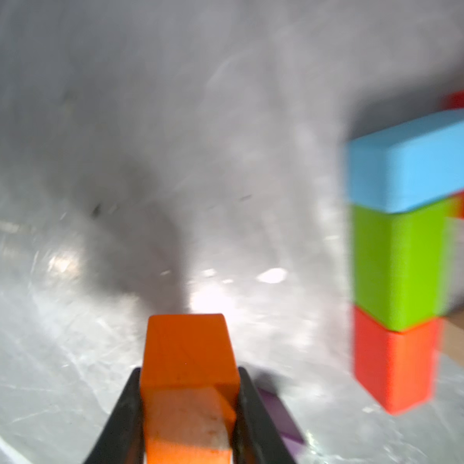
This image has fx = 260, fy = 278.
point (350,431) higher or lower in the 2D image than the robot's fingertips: lower
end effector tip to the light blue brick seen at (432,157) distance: 12.5 centimeters
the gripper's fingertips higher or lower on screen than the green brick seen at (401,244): lower
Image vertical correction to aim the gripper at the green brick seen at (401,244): up
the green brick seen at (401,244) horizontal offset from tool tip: right by 9.2 centimeters
